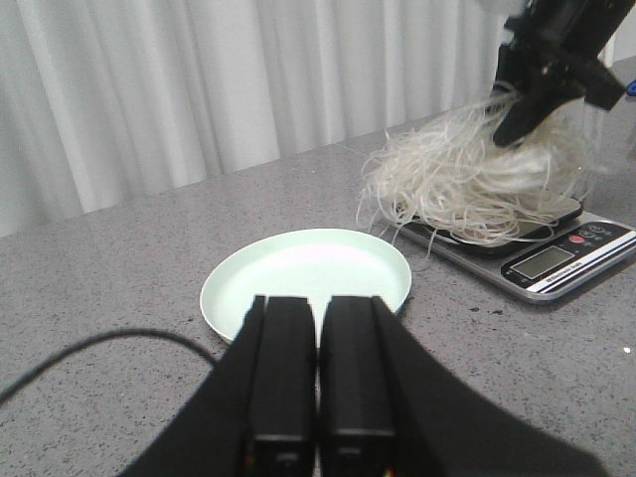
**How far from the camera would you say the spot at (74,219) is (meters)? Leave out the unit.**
0.693

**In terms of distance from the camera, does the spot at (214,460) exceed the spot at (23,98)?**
No

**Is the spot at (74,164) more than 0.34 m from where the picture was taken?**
Yes

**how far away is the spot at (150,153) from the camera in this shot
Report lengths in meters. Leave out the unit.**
0.742

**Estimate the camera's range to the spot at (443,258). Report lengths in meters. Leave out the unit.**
0.467

